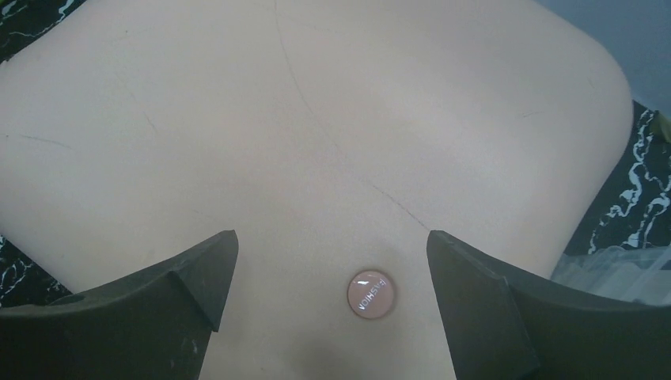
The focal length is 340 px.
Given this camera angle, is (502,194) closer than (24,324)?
No

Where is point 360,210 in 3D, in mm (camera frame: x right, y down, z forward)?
(14, 10, 198)

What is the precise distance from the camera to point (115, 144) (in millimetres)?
198

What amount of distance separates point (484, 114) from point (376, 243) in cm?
10.9

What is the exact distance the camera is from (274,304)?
0.604 ft

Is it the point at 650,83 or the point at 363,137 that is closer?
the point at 363,137

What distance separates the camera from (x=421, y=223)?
0.198m

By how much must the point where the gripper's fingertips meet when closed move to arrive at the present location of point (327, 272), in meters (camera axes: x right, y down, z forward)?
(-0.003, 0.025, 0.040)

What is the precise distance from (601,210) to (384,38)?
1.369 feet

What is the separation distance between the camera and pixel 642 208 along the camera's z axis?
461mm

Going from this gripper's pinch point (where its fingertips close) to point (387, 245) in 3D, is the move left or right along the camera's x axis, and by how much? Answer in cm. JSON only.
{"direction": "right", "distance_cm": 3.1}

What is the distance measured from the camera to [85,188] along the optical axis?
19.2 cm

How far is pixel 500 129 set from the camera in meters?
0.216

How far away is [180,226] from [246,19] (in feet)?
0.455

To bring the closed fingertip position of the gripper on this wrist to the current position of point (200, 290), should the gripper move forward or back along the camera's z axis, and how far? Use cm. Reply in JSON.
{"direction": "back", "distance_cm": 4.1}

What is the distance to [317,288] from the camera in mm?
187

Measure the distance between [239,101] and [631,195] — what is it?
53.2 cm

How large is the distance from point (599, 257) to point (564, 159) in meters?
0.139

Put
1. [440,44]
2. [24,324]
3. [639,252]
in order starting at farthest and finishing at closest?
[639,252], [440,44], [24,324]

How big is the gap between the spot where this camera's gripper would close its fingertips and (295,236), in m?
0.048

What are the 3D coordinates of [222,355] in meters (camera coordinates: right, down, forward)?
(-0.059, 0.084, 0.178)

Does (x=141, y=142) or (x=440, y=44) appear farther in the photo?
(x=440, y=44)

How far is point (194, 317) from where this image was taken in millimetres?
104

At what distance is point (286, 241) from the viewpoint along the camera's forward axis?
19.1cm

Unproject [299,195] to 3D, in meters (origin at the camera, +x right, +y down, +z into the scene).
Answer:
(-0.021, 0.001, 0.198)

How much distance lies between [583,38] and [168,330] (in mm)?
310

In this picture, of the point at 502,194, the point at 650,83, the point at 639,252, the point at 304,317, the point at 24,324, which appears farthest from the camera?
the point at 650,83
